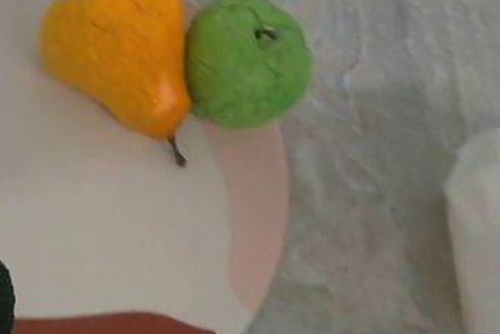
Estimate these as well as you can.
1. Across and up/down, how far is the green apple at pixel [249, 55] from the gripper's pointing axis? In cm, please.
left by 0.5 centimeters and down by 3.5 centimeters
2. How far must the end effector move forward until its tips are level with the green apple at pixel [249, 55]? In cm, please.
about 17.7 centimeters
